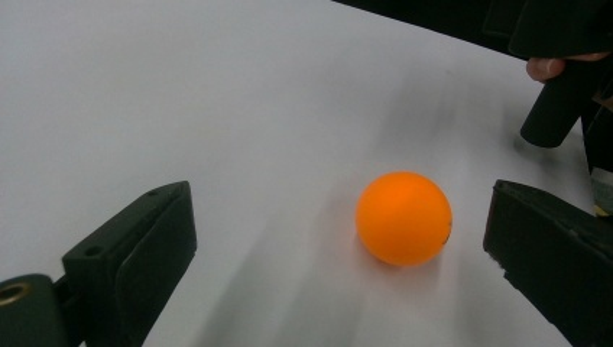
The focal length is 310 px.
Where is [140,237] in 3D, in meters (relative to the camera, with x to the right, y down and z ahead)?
(-0.034, 0.013, 0.063)

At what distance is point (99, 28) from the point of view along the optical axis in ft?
0.837

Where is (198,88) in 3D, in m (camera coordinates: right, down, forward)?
(-0.075, -0.059, 0.217)

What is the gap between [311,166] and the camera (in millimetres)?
181

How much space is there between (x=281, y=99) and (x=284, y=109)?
12 millimetres

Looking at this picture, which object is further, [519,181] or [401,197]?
[519,181]

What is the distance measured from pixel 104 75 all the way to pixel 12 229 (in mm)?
122

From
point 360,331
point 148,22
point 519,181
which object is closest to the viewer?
point 360,331

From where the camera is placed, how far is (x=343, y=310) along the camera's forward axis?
12.9cm

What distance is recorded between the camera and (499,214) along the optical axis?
0.078 m

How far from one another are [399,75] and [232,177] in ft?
0.587

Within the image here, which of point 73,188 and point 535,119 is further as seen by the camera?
point 535,119

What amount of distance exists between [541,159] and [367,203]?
0.535 feet

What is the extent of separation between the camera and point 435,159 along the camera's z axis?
0.658ft

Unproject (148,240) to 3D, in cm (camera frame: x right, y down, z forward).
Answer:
(-3.3, 1.4, 6.5)

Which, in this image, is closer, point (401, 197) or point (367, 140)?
point (401, 197)

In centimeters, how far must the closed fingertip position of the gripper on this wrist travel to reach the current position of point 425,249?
4.4

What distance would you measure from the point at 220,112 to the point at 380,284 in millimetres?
142

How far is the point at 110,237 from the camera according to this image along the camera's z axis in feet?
0.192

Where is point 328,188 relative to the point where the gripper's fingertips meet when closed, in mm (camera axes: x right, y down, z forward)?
(2, 1, 58)

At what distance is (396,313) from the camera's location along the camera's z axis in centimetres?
13.1

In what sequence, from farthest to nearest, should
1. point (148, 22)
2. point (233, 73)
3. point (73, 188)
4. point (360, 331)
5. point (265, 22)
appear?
point (265, 22), point (148, 22), point (233, 73), point (73, 188), point (360, 331)

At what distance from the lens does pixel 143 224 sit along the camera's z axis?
0.213ft

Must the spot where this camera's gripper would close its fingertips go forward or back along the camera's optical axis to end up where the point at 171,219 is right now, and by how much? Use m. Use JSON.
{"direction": "back", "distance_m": 0.040}

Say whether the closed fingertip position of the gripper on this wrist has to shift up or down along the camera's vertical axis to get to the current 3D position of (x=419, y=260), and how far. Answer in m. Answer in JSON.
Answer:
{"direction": "down", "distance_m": 0.028}

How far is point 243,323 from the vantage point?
12.0 cm
